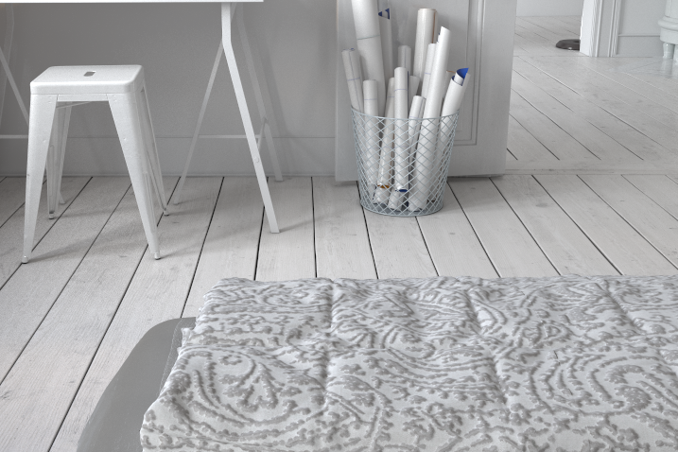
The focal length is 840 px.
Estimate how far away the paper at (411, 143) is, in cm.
291.7
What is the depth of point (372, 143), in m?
2.877
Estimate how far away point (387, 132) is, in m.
2.893
